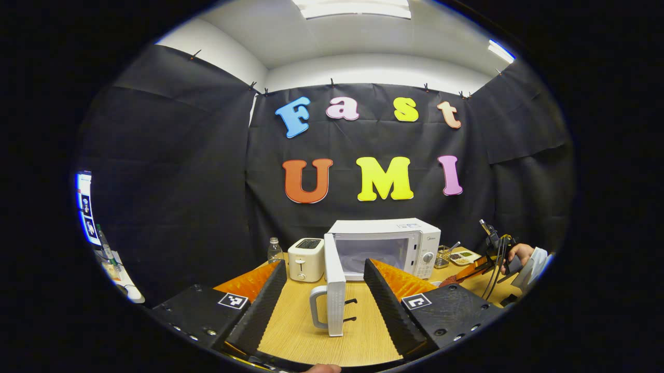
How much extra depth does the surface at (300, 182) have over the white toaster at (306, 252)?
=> 43.1cm
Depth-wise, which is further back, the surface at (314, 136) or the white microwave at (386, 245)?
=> The surface at (314, 136)
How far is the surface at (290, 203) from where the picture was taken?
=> 94.3cm
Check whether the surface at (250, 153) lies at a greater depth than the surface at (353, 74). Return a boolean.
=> False
